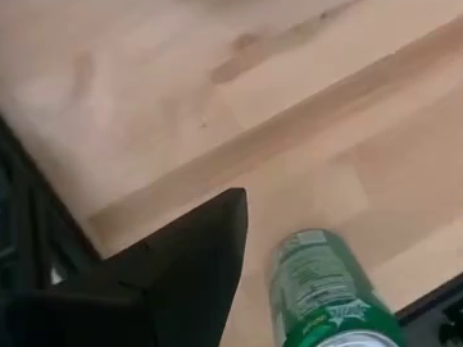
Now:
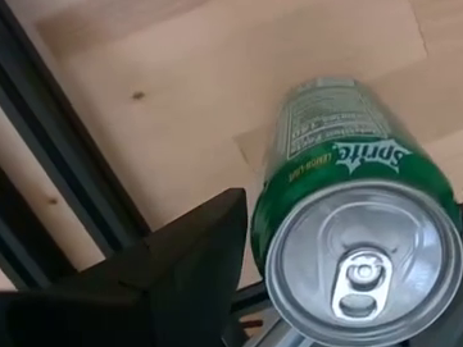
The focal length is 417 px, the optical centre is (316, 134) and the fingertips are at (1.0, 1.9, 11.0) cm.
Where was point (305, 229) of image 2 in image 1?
out of view
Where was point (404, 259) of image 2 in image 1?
out of view
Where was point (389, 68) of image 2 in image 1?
[345, 217]
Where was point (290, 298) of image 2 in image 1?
out of view
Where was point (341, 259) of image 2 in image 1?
out of view
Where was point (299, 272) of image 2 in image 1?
out of view
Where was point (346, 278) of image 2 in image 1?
out of view
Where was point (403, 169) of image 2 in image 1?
[367, 319]
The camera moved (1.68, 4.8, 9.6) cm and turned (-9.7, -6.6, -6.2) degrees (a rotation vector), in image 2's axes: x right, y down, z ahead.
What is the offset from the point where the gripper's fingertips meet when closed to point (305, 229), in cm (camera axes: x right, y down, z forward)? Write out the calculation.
Match in image 1: out of view, so can't triangulate
Depth by eye ~ 10.4 cm
Right of the camera = (x - centre x) * depth / focal length = (305 - 316) * 10.4 / 417 = -0.3 cm
Down from the camera = (y - centre y) * depth / focal length = (229 - 134) * 10.4 / 417 = 2.4 cm
From the fingertips = (right, down, depth) - fingertips = (-0.3, 2.4, 10.4) - (1.0, 1.9, 11.0) = (-1.3, 0.5, -0.6) cm
Between the fingers? yes
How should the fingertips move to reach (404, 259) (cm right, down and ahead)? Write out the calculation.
Match in image 1: out of view, so can't triangulate
Depth by eye ~ 10.7 cm
Right of the camera = (x - centre x) * depth / focal length = (404 - 316) * 10.7 / 417 = 2.3 cm
Down from the camera = (y - centre y) * depth / focal length = (259 - 134) * 10.7 / 417 = 3.2 cm
From the fingertips = (right, down, depth) - fingertips = (2.3, 3.2, 10.7) - (1.0, 1.9, 11.0) = (1.3, 1.3, -0.3) cm
Between the fingers? maybe
